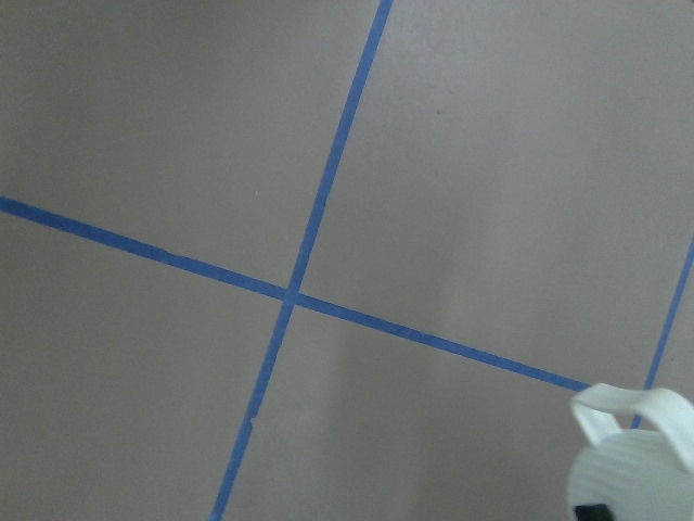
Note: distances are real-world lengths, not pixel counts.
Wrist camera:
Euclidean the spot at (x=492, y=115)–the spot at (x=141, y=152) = 293 mm
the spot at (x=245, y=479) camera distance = 407 mm
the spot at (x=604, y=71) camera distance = 477 mm
